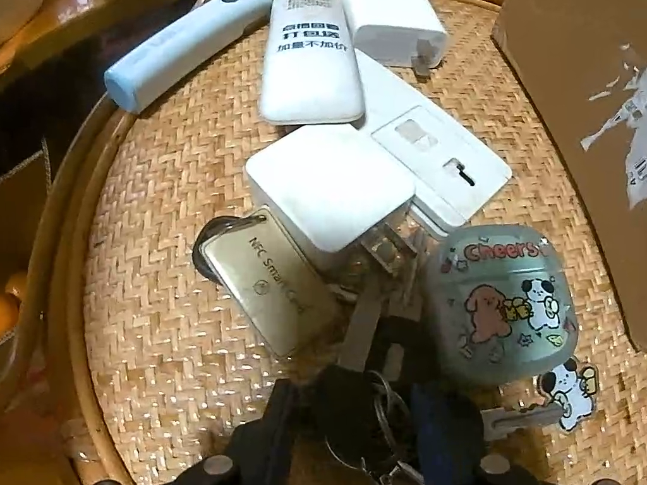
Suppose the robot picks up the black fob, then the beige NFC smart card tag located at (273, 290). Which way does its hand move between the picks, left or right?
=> left
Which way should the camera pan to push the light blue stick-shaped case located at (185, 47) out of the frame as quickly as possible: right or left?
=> right
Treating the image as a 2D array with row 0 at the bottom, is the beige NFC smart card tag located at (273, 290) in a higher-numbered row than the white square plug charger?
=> no
